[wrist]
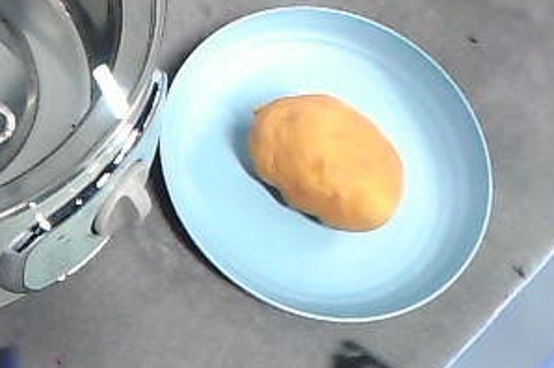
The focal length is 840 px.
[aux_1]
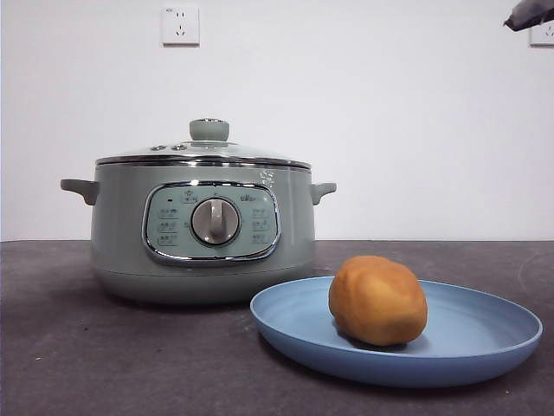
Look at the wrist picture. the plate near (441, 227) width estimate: 8 inches.
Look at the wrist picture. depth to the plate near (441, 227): 19 inches.
